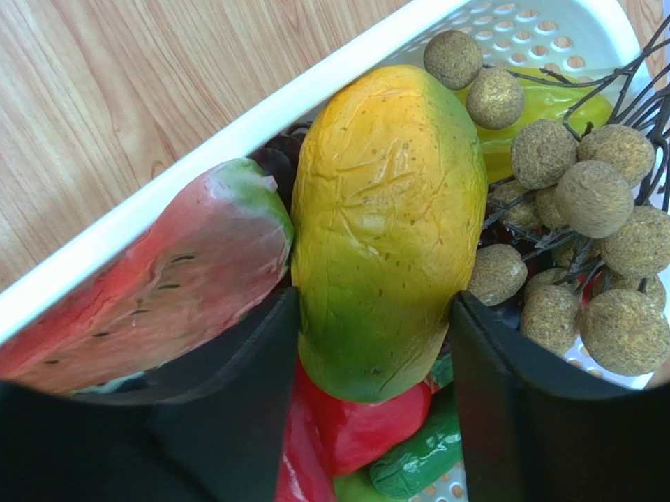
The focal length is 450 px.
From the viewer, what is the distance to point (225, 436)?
8.2 cm

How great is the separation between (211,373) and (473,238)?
0.081 metres

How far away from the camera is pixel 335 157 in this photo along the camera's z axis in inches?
4.74

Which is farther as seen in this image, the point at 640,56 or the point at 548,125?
the point at 640,56

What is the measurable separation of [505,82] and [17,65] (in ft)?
0.615

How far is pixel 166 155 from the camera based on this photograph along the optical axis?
0.675ft

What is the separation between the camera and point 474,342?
10.3cm

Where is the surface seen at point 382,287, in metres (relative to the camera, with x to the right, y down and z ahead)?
(0.013, 0.010, 0.122)

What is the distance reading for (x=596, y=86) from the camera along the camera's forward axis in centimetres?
17.8

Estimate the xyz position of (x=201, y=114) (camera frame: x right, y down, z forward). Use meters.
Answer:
(-0.059, -0.061, 0.206)

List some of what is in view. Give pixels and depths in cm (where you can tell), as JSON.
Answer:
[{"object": "yellow-green mango", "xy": [386, 219], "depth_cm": 11.6}, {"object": "red pepper", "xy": [370, 429], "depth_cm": 19.3}, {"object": "watermelon slice", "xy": [160, 272], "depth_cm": 12.3}, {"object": "basket", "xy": [188, 174]}]

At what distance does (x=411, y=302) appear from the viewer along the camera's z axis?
12.3 centimetres

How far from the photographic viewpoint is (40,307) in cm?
12.2

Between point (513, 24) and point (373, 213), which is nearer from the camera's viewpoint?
point (373, 213)

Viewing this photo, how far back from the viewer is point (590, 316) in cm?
13.3

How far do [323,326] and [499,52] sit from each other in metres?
0.141

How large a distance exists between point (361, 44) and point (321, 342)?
0.091 meters
